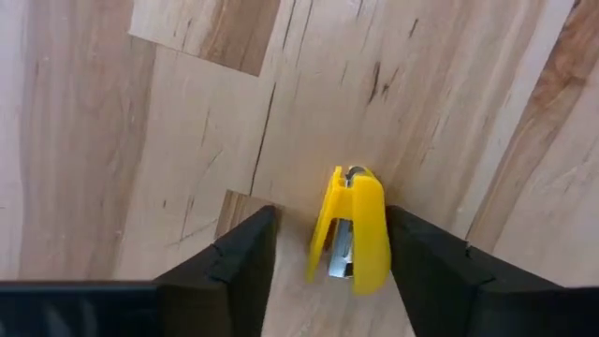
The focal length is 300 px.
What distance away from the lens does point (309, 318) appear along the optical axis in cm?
11.3

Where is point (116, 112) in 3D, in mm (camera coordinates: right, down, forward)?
(-58, -18, 94)

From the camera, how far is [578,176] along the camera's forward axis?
104 mm

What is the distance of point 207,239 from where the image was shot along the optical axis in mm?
105

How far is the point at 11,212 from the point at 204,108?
7.5cm

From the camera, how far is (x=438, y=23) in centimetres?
9.1

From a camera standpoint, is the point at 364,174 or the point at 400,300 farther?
the point at 400,300

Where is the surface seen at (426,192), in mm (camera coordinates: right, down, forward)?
(42, 7, 103)

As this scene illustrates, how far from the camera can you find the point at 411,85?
0.095 metres

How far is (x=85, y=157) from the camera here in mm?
97

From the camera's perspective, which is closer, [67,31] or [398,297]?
[67,31]

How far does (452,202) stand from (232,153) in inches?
3.01

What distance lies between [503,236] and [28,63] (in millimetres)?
165

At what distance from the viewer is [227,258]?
0.067 m

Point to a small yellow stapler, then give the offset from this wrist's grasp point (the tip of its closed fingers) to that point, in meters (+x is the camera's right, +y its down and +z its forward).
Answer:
[354,229], offset (0.005, -0.003, -0.024)

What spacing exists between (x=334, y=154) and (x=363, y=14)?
0.043 metres

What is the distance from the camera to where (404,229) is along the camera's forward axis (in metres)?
0.085
